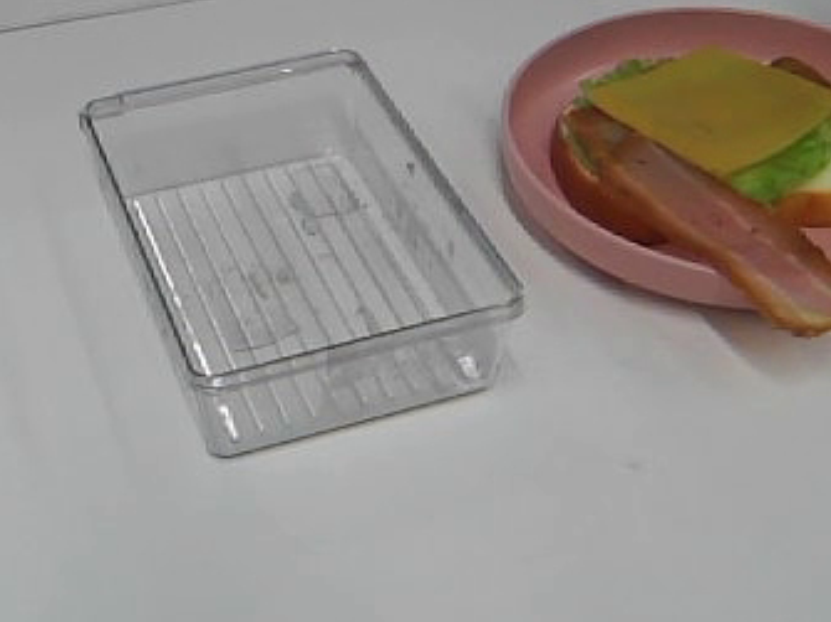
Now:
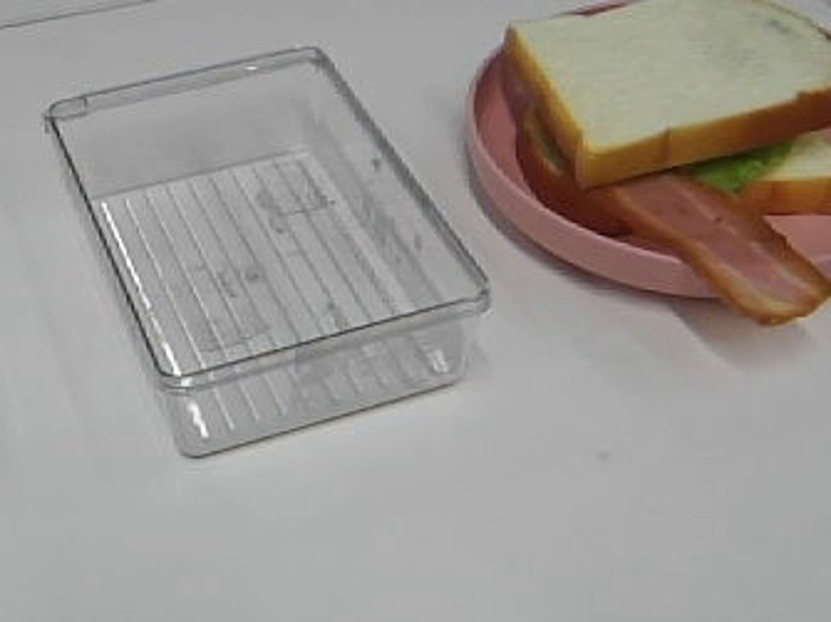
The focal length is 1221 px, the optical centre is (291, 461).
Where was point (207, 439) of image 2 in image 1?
[236, 440]
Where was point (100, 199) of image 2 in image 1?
[134, 198]
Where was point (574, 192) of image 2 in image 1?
[607, 198]
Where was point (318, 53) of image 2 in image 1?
[354, 56]
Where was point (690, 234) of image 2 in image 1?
[726, 244]
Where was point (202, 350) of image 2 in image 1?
[232, 351]
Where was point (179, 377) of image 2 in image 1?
[210, 378]
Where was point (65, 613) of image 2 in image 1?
[92, 609]
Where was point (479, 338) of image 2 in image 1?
[511, 344]
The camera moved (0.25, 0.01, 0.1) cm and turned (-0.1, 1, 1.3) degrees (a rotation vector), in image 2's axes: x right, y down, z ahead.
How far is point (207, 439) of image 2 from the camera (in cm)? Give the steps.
Match in image 1: (236, 440)
Lens distortion: small
Without the rotation = (236, 440) rotated by (0.1, -1, -1.3) degrees = (214, 439)
Shift in x = 214 − 207 = 7 px, too small to triangulate
Estimated depth ≈ 47.3 cm
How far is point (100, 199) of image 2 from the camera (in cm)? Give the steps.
Match in image 1: (134, 198)
Lens distortion: small
Without the rotation = (134, 198) rotated by (0.1, -1, -1.3) degrees = (106, 199)
Shift in x = 106 − 100 = 6 px, too small to triangulate
Estimated depth ≈ 58.5 cm
